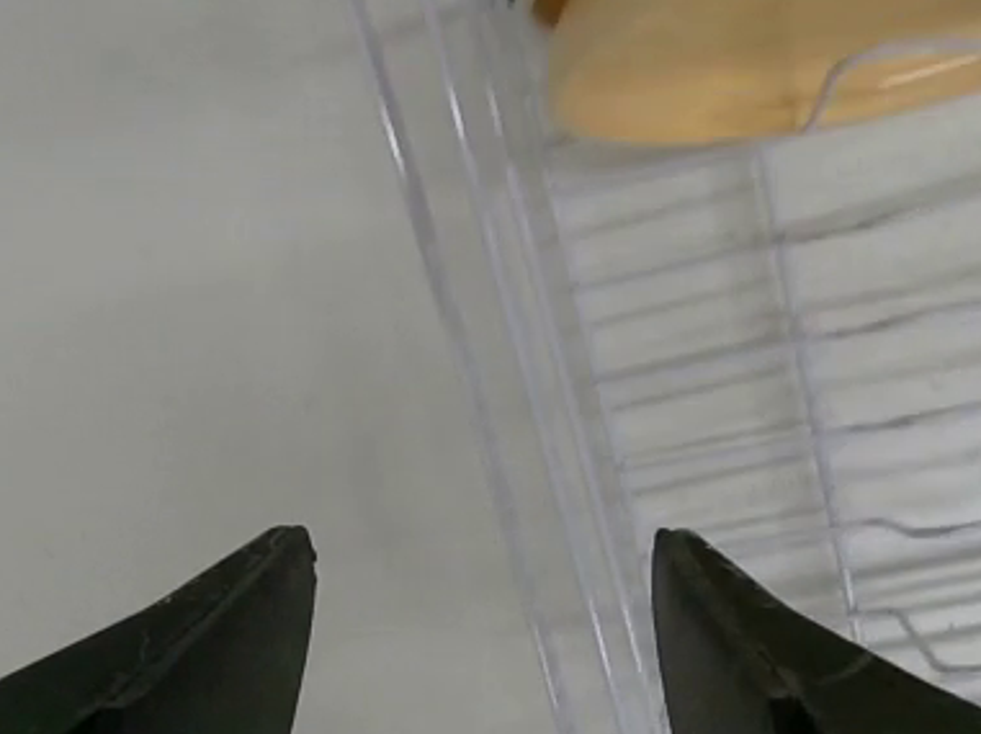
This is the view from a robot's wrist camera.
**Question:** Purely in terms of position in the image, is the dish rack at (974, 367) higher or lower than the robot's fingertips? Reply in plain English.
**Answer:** In the image, the dish rack at (974, 367) appears higher than the robot's fingertips.

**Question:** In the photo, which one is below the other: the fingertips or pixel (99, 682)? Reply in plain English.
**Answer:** Pixel (99, 682) appears below the fingertips in the photo.

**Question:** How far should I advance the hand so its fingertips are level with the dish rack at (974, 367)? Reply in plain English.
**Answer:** The dish rack at (974, 367): 13.4cm.

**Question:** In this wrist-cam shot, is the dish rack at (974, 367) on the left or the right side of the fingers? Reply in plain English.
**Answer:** Right, I think.

